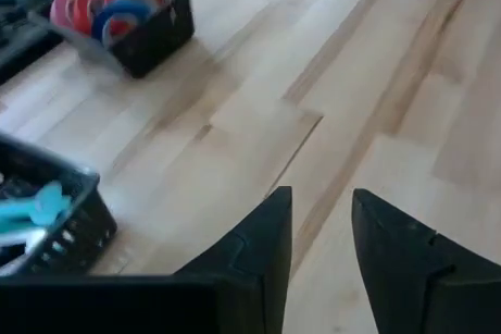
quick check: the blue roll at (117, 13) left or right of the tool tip left
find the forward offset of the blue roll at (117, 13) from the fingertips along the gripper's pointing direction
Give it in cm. 27.5
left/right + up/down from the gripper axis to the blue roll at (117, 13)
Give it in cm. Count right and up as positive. -18.4, 5.6
